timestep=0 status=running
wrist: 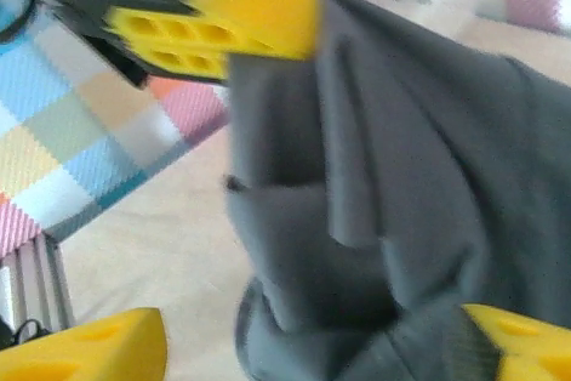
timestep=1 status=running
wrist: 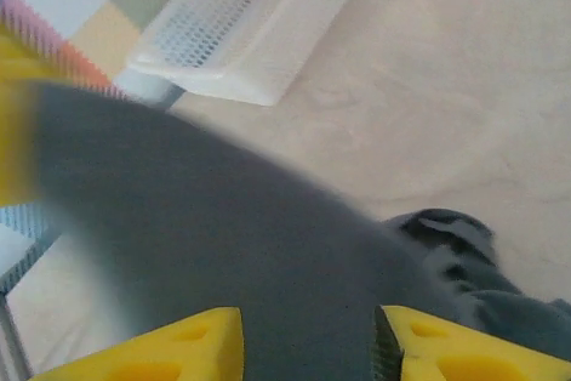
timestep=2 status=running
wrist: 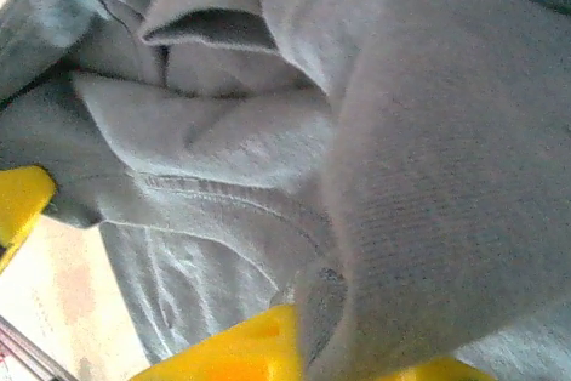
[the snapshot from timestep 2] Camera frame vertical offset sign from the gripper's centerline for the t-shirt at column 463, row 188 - Up
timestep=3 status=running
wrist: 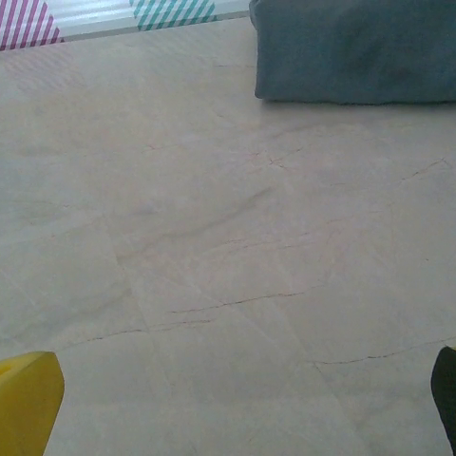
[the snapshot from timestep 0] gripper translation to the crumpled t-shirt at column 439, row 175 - Right 41 millimetres, up 1 millimetre, forward 61 millimetres
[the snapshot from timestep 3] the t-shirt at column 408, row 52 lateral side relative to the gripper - Right
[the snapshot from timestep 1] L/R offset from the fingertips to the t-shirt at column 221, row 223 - Left 23 millimetres
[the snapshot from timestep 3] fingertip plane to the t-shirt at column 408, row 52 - 185 millimetres
